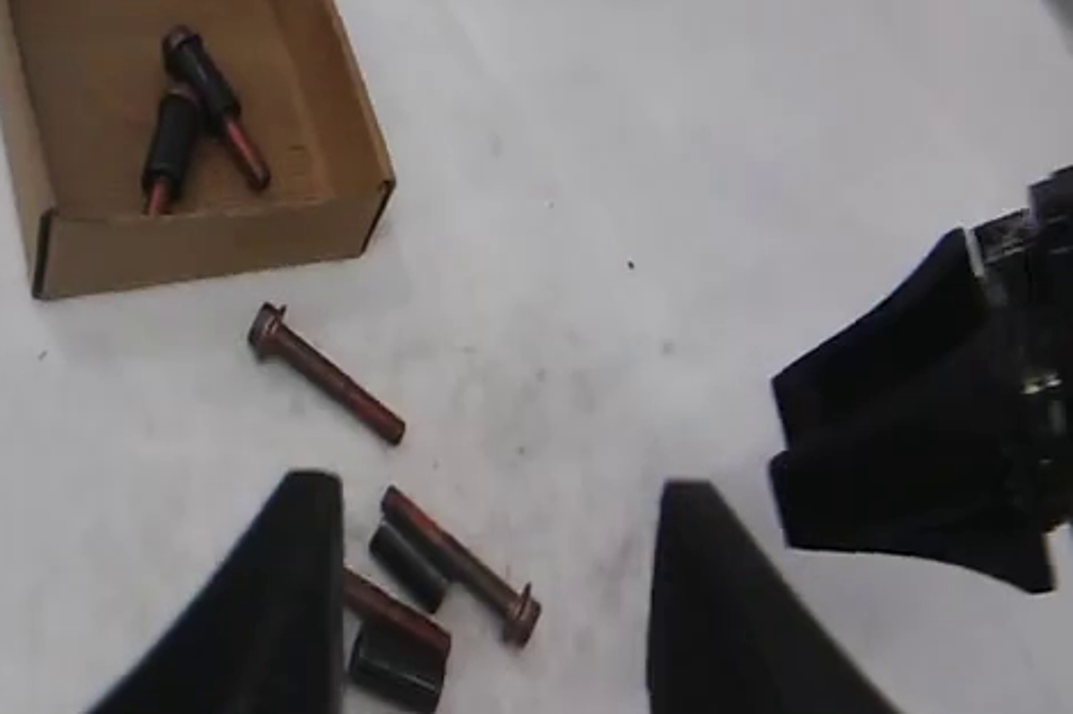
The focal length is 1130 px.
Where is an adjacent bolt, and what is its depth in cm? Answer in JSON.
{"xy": [273, 339], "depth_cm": 38.9}
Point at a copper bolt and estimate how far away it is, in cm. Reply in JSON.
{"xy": [364, 598], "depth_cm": 34.8}
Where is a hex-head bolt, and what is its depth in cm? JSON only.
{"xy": [186, 60], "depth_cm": 45.8}
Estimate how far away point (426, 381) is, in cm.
42.1
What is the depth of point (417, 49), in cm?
53.0
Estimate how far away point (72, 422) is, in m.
0.35
